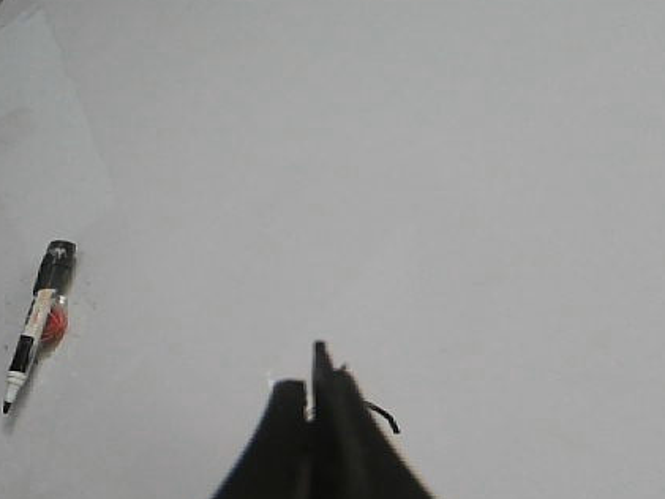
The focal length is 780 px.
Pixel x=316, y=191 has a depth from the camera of 22.1 inches.
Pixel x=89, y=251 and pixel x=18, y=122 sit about 8.1 inches from each other.
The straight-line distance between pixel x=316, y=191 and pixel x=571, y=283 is 7.7 inches.
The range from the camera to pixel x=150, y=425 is 21.6 inches.
